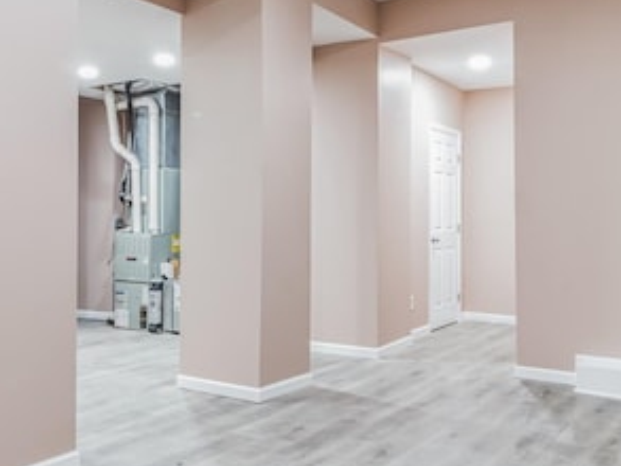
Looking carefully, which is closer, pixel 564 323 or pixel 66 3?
pixel 66 3

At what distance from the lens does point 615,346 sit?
15.9 feet

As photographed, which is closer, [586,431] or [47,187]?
[47,187]

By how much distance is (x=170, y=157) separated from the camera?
7165mm

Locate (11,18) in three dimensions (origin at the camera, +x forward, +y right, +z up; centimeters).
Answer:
(264, -125, 90)

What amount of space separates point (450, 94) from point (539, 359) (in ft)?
11.6

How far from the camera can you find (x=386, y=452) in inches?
134

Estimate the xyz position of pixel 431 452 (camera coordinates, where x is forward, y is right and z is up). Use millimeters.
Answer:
(3442, 587, -1104)

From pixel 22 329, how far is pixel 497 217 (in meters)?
6.26

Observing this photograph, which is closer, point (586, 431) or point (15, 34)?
point (15, 34)

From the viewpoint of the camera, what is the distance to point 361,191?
5.80 m

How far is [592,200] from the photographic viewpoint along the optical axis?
4.93m

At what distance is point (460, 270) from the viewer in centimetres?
804

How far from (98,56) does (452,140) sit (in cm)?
398

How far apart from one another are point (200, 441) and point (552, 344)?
281cm

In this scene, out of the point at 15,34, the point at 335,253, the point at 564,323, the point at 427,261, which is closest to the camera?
the point at 15,34

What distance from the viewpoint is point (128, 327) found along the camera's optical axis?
7274mm

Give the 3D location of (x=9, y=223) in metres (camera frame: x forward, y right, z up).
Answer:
(2.63, -1.26, 0.04)

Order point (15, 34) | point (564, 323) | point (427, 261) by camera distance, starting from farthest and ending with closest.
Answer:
point (427, 261)
point (564, 323)
point (15, 34)

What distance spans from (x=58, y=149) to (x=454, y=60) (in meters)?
4.55

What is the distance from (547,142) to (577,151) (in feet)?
0.67

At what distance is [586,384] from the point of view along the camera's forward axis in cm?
476

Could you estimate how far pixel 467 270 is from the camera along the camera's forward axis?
26.5 feet
